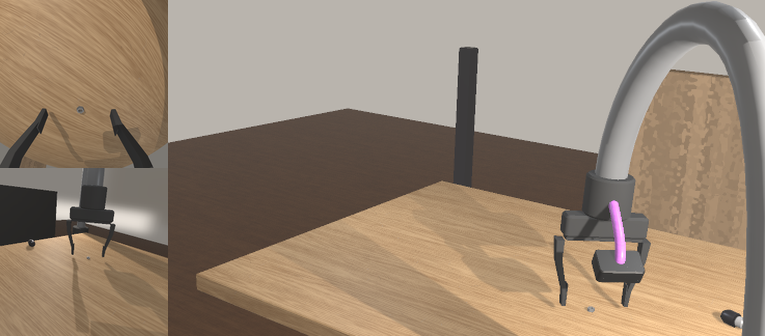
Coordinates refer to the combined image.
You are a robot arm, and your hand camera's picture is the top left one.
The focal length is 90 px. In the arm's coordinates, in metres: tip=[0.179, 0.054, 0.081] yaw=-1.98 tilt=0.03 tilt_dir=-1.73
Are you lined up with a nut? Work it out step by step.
Nut: pixel (79, 110)
Going straight down, the gripper lands at: (78, 110)
Gap right in the picture ~ 0.002 m
Gap up in the picture ~ -0.004 m
Picture right, in the arm's axes = (cos(yaw), sin(yaw)) = (cos(-1.98), sin(-1.98)) = (-0.398, -0.917)
Picture up, in the arm's axes = (-sin(yaw), cos(yaw)) = (0.917, -0.398)
Move = gap right * picture right + gap up * picture up = 0.002 * (-0.398, -0.917) + (-0.004) * (0.917, -0.398) = (-0.004, 0.000) m
Target = tip + move = (0.179, 0.054) + (-0.004, 0.000) = (0.175, 0.054) m
Length of the move = sqrt((-0.004)**2 + 0.000**2) = 0.004 m
Lined up (within 0.02 m)? 0.004 < 0.02, so yes
